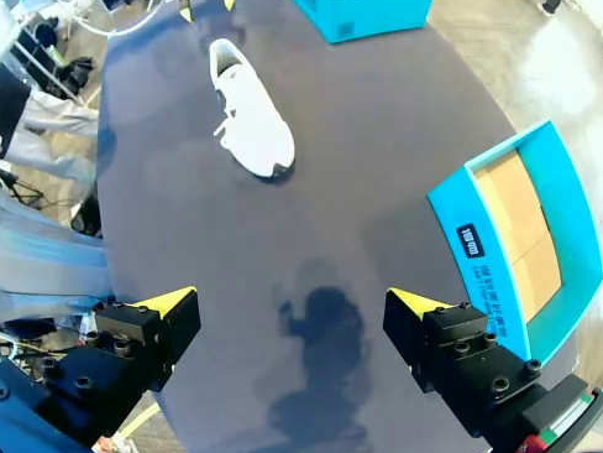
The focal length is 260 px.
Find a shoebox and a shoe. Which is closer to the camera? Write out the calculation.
Shoebox: at (345, 16), depth ≈ 46.7 cm
Shoe: at (252, 131), depth ≈ 40.8 cm
Depths: 40.8 < 46.7
Answer: shoe
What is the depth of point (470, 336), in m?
0.07
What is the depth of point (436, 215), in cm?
41.7
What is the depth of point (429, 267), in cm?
39.5
